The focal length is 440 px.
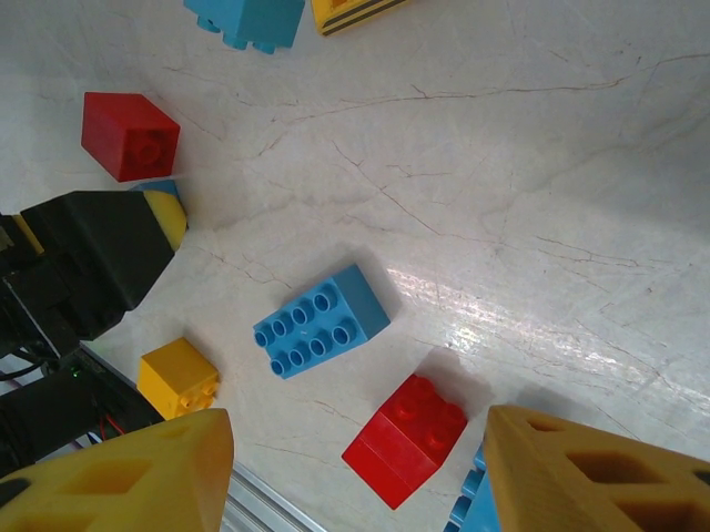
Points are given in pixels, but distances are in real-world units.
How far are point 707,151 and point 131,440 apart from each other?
156mm

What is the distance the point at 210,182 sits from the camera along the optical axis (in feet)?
0.779

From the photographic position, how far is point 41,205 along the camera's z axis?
7.32 inches

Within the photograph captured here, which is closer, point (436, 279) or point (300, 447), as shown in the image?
point (436, 279)

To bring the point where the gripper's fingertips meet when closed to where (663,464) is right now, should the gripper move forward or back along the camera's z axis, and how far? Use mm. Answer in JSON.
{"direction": "back", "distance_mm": 28}

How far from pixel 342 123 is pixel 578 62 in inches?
3.47

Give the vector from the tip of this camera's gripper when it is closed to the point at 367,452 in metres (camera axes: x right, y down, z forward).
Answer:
(0.006, 0.043, 0.090)

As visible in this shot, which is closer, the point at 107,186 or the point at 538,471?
the point at 538,471

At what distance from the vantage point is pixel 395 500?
0.596 ft

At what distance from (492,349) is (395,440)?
52 mm

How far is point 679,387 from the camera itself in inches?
5.46

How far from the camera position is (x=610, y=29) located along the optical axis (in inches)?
4.84

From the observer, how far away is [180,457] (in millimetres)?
70

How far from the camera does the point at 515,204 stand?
15.2cm

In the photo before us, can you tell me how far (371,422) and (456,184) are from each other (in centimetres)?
10.0

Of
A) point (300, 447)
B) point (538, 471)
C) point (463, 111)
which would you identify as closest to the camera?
point (538, 471)

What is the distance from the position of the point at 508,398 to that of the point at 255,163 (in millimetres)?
157

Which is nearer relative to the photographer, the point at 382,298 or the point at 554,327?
the point at 554,327

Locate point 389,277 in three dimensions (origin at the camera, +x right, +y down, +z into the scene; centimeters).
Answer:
(1.7, 0.4, 18.9)

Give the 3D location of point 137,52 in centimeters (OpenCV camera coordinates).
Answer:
(-11.9, -12.0, 24.1)

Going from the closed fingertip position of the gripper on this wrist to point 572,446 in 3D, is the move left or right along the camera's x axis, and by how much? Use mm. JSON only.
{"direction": "right", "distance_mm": 35}

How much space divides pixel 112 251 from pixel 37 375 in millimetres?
397

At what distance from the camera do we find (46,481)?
6.3cm

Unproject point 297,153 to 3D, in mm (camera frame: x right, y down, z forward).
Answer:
(-24, -52, 199)

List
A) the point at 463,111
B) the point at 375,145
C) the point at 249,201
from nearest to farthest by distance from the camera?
the point at 463,111, the point at 375,145, the point at 249,201

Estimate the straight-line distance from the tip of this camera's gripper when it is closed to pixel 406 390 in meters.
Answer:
0.095

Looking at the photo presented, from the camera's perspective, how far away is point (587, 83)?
0.130 meters
